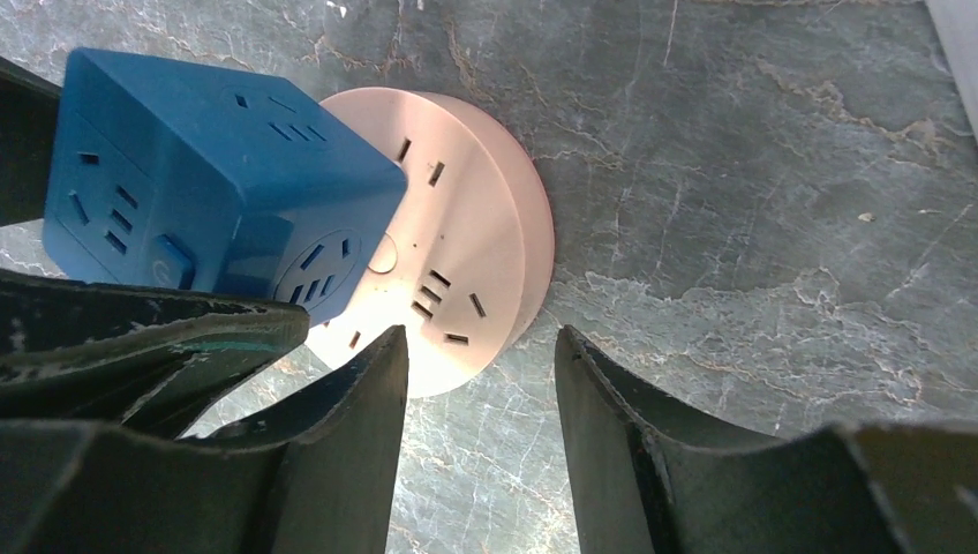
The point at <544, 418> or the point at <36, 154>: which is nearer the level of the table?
point at <544, 418>
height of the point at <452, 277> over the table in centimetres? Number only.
3.0
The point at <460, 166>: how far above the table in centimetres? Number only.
3.0
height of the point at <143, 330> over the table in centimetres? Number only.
11.2
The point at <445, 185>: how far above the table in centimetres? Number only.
3.0
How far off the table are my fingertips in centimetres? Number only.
3.2
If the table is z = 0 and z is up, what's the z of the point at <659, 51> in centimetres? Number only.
0.0
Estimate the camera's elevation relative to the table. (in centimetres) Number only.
16.0
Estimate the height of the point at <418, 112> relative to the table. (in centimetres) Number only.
3.0
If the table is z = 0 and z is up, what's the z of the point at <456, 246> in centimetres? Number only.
3.0
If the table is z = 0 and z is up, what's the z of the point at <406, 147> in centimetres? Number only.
2.9
